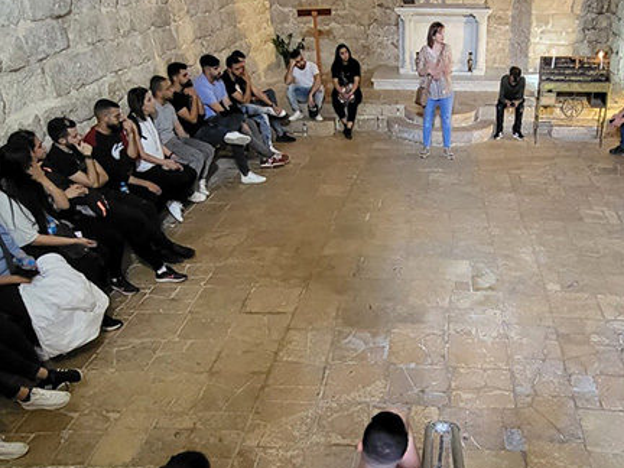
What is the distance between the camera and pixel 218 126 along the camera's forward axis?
23.7 ft

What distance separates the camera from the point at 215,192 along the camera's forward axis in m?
6.90

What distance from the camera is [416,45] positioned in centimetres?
952

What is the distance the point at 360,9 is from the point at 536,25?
3.03m

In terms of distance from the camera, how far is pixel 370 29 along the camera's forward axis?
11780 millimetres

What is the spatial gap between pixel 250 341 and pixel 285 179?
10.6 feet

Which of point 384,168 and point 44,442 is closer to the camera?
point 44,442

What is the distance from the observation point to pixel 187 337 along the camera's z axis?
14.1ft

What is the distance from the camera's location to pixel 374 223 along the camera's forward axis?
19.1ft

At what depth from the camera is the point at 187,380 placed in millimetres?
3838

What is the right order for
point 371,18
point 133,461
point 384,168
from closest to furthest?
point 133,461, point 384,168, point 371,18

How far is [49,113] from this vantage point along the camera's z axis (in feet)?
17.9

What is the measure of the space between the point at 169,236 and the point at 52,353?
205 centimetres

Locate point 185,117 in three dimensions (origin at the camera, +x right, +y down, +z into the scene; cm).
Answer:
(-120, -112, 709)

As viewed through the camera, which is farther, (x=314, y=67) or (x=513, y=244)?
(x=314, y=67)

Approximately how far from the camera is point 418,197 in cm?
638

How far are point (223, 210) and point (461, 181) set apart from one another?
245 centimetres

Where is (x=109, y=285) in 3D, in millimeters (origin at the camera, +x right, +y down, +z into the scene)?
(-1386, 401, 4886)

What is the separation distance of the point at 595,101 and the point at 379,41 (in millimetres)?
4784

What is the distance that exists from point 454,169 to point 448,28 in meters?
3.03

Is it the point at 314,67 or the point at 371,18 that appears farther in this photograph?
the point at 371,18

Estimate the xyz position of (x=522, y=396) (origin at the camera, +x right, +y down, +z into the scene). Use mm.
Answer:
(1183, 911, 3360)

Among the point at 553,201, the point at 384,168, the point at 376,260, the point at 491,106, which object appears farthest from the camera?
the point at 491,106
